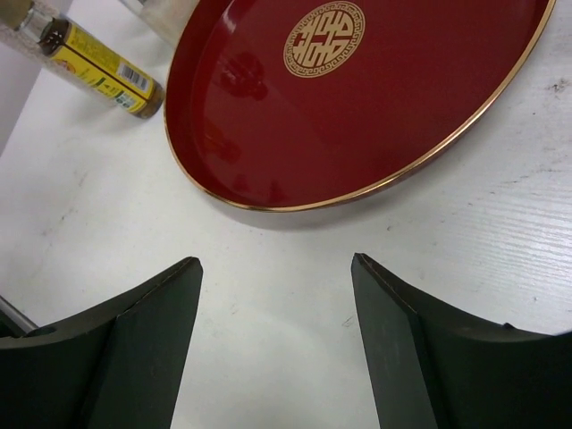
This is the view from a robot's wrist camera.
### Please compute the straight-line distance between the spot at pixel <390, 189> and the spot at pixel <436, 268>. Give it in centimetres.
5.5cm

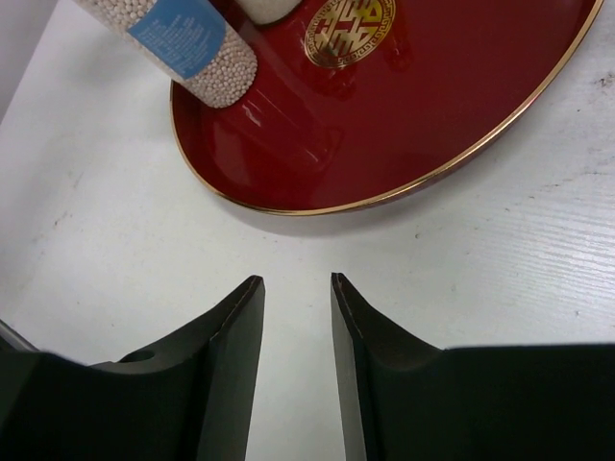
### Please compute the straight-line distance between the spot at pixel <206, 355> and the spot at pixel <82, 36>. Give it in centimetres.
58.8cm

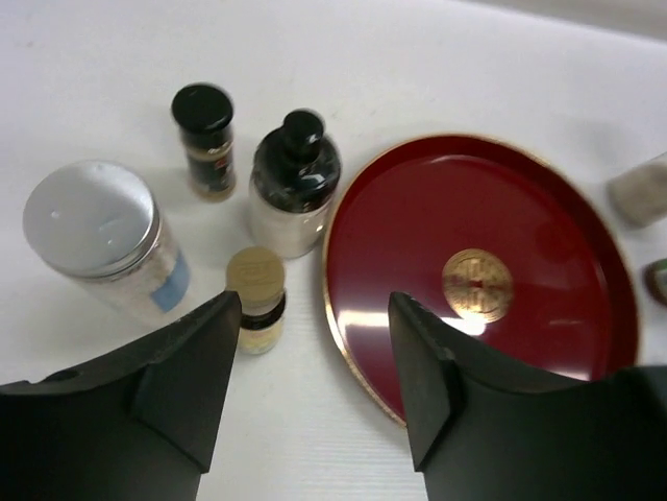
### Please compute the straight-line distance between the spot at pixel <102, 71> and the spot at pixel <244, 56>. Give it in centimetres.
13.7cm

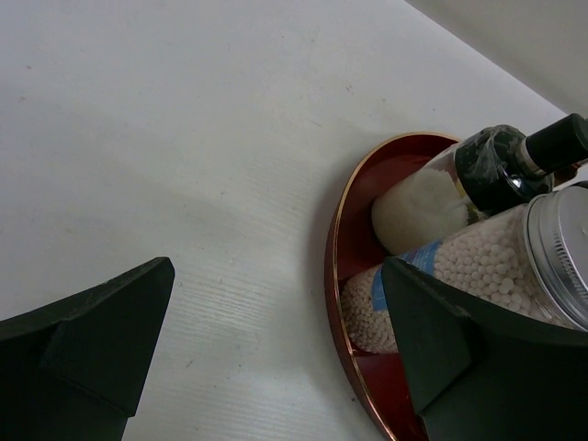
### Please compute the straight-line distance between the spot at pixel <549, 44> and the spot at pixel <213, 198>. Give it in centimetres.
54.8cm

